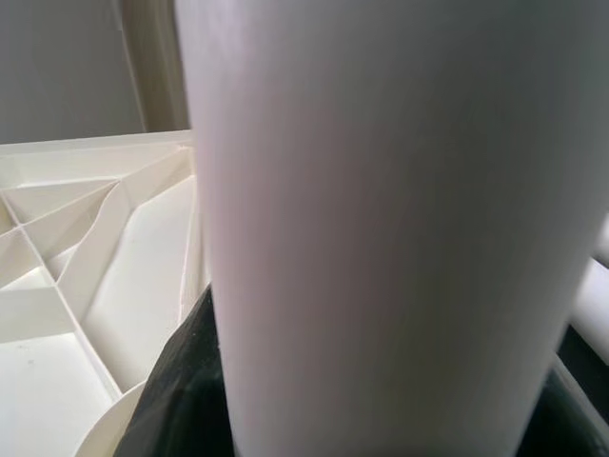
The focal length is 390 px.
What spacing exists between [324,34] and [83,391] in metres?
0.235

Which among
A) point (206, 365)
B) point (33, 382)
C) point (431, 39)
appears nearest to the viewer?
point (431, 39)

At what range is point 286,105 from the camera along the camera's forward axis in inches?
1.71

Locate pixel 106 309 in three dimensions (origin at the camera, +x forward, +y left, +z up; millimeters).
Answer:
(287, 149, -64)

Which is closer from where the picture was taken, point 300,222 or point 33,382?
point 300,222

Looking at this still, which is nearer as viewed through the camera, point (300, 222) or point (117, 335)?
point (300, 222)

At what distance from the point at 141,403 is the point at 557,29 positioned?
74 millimetres

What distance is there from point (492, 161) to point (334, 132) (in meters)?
0.018

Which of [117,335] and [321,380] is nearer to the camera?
[321,380]

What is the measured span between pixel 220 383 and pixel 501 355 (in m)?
0.043

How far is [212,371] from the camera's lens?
0.061 m

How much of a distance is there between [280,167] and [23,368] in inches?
10.56

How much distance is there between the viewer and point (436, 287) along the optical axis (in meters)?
0.048

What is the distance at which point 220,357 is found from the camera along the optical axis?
63 millimetres

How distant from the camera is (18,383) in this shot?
221 mm

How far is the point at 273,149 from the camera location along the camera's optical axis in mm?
46

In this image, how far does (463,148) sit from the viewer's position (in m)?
0.042

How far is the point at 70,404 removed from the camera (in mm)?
199

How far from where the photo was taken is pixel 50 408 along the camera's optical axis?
0.198m

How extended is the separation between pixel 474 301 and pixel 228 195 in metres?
0.036

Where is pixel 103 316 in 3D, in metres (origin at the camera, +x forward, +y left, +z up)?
(0.279, 0.147, -0.067)

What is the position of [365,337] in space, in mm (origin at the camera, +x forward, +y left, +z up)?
(51, -8, -15)

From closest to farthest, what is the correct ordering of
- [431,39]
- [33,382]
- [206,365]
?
1. [431,39]
2. [206,365]
3. [33,382]
